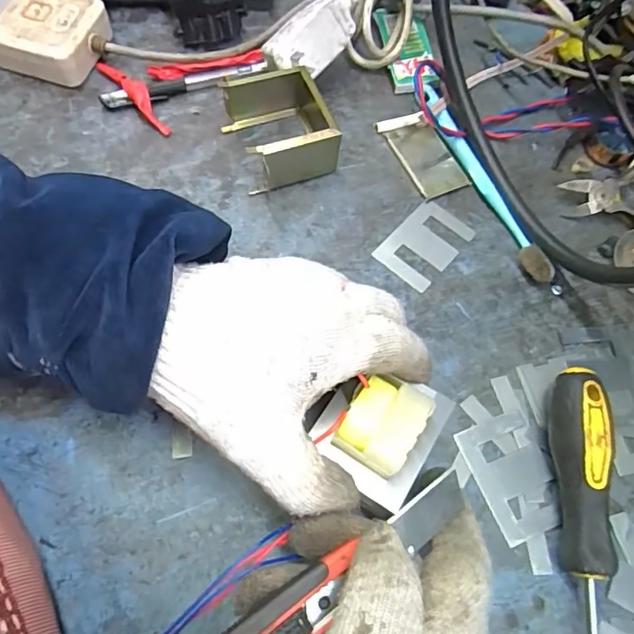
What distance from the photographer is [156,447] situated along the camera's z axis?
291 mm

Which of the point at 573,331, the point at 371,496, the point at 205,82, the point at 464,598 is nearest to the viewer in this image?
the point at 464,598

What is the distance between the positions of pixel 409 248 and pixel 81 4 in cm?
30.6

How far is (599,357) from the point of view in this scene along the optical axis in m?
0.331

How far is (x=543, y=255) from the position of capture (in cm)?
33.8

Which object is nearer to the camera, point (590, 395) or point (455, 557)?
point (455, 557)

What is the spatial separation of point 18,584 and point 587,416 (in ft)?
0.912

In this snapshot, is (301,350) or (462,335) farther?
(462,335)

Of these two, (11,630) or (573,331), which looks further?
(573,331)

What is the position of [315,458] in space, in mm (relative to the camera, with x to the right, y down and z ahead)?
(-1, 64, 231)

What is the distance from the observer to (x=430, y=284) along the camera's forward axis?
1.133 ft

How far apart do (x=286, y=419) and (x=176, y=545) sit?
0.356 ft

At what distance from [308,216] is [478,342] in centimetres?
14.3

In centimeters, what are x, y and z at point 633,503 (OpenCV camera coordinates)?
(18.2, 10.7, 29.5)

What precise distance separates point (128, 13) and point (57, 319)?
1.102 ft

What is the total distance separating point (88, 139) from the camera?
0.377 meters

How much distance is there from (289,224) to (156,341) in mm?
166

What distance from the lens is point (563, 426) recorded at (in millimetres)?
283

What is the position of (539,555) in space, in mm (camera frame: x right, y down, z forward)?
(121, 130, 279)

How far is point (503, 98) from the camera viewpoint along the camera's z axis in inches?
16.77

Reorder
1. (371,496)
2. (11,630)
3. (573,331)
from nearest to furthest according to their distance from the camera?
(11,630) < (371,496) < (573,331)

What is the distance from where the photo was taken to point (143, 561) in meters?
0.267

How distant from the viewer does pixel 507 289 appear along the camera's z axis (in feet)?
1.143
